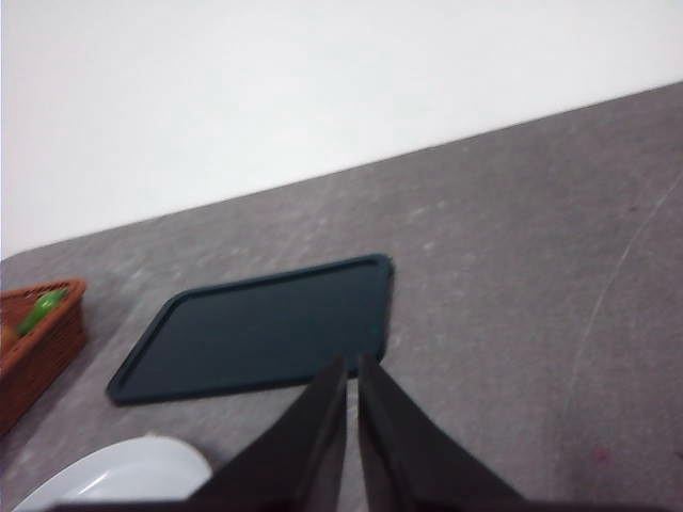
Is the black tray at column 261, row 331 located on the left relative to the gripper in this image? Reply YES or NO.
=> YES
Estimate depth: the black tray at column 261, row 331.
=> 45.5 centimetres
